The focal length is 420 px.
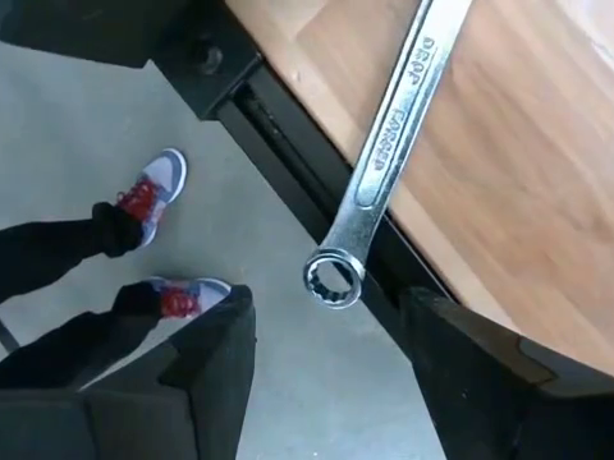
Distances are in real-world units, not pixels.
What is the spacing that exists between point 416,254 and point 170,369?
6.5 cm

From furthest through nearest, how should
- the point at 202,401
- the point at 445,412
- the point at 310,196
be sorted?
the point at 310,196 → the point at 445,412 → the point at 202,401

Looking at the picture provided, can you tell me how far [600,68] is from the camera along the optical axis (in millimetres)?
84

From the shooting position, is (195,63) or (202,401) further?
(195,63)

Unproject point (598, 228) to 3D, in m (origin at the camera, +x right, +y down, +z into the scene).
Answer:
(0.063, 0.000, 0.091)

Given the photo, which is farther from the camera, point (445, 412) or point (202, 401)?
point (445, 412)

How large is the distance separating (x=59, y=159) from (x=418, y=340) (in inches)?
34.36

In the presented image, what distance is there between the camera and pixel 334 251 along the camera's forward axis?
0.102 meters

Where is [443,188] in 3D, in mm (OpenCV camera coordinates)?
(32, -10, 98)

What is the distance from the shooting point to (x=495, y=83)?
3.54 inches

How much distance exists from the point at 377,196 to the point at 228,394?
5.4cm

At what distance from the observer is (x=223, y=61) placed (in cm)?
10.2

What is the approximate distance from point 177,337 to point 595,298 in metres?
0.090

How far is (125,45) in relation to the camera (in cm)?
9.0

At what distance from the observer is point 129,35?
0.288ft

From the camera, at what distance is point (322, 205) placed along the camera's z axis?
0.108 metres

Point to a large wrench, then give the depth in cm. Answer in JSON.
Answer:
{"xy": [386, 141], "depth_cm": 9.5}

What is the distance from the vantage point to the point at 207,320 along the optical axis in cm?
8.1
